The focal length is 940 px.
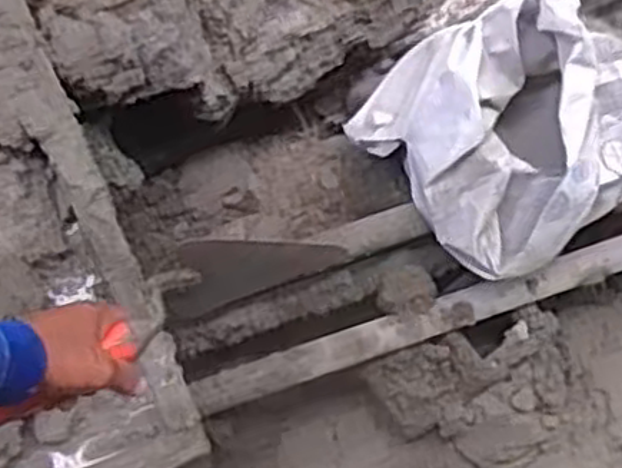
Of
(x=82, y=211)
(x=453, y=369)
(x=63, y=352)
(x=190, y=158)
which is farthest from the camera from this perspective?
(x=190, y=158)

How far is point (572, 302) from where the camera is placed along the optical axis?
1421 millimetres

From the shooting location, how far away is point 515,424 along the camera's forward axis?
130.3cm

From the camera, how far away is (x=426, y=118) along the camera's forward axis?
125.4cm

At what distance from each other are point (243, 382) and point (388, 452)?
0.278 m

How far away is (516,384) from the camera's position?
1.304m

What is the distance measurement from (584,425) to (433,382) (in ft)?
0.846

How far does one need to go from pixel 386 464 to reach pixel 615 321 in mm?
425

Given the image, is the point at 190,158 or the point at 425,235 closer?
the point at 425,235

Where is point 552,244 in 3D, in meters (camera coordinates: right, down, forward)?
(0.302, 0.014, 1.181)

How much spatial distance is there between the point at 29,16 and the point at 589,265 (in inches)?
32.11

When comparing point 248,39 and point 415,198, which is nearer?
point 415,198

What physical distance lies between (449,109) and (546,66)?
0.201 meters

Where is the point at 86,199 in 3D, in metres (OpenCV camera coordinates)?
(-0.281, -0.042, 1.174)

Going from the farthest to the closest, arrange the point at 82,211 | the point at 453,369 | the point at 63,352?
the point at 453,369, the point at 82,211, the point at 63,352

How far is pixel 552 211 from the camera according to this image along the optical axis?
1.177 meters

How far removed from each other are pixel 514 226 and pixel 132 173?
21.14 inches

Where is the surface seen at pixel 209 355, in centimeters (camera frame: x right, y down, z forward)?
(-13.8, 16.6, 126.3)

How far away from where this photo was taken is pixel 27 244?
1181 millimetres

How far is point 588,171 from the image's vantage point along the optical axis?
3.803 feet

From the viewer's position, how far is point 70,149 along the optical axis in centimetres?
118.2

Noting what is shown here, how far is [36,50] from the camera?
121.1 cm
